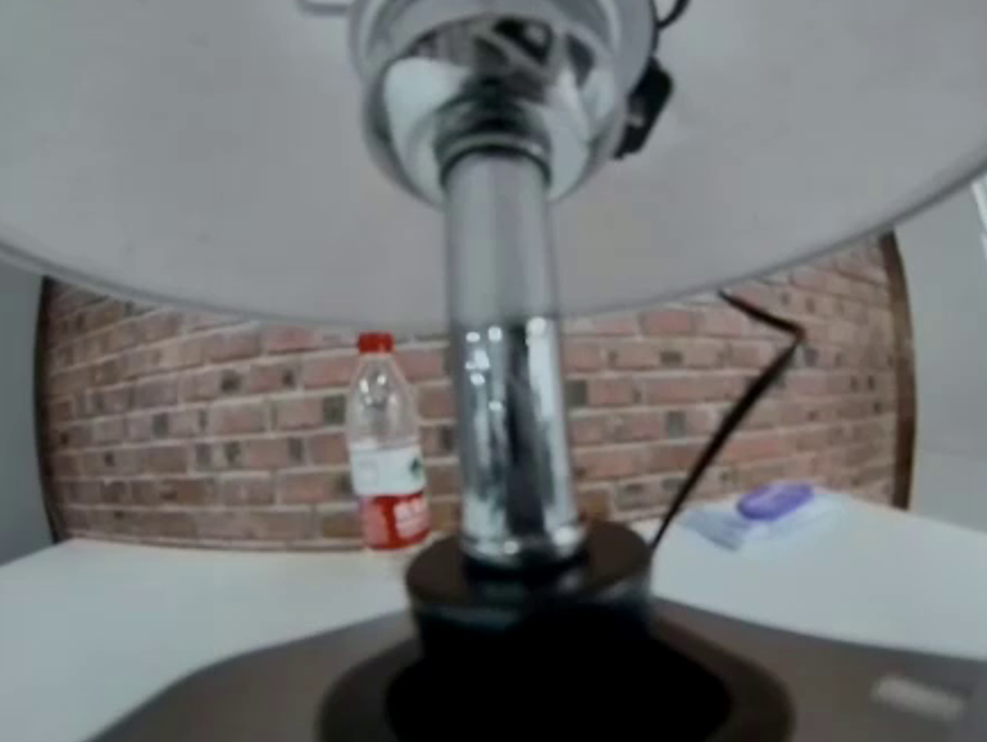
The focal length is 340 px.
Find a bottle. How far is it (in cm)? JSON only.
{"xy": [383, 442], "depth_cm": 27.4}
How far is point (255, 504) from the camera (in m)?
0.448
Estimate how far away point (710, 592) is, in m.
0.240
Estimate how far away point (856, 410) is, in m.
0.654
